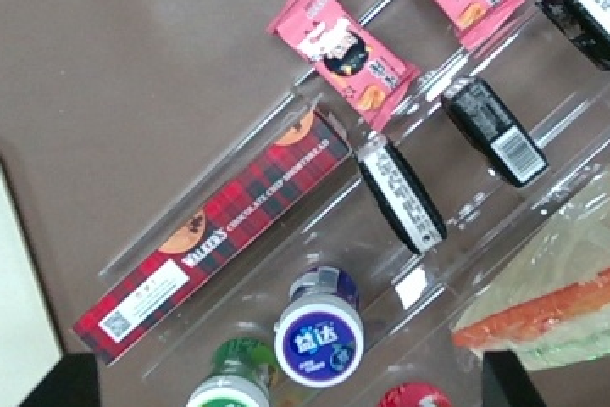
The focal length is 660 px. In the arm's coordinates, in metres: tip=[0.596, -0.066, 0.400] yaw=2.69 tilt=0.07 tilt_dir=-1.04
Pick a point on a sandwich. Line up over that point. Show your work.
Sandwich: at (593, 285)
Going straight down, the gripper lands at: (356, 156)
Offset right in the image ≈ 0.126 m
Offset up in the image ≈ -0.041 m
Image right, in the arm's axes = (cos(yaw), sin(yaw)) = (cos(2.69), sin(2.69)) = (-0.900, 0.436)
Image up, in the arm's axes = (-sin(yaw), cos(yaw)) = (-0.436, -0.900)
Move = offset right × image right + offset up × image up = 0.126 × (-0.900, 0.436) + (-0.041) × (-0.436, -0.900) = (-0.096, 0.092) m
New position = tip + move = (0.596, -0.066) + (-0.096, 0.092) = (0.500, 0.026) m
Length of the move = √((-0.096)² + 0.092²) = 0.133 m
Lined up before moving (within 0.02 m)? 0.133 ≥ 0.02, so no
